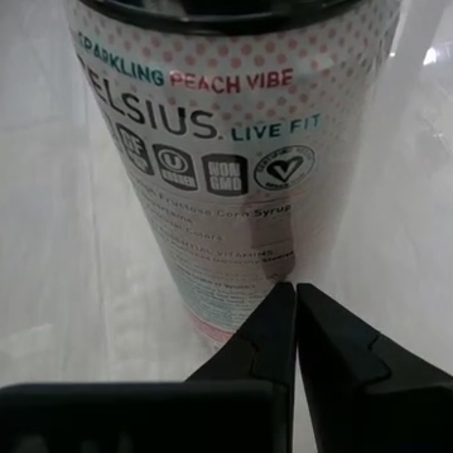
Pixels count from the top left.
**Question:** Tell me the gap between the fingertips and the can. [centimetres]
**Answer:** The can sits 6.5 cm from the gripper's fingertips.

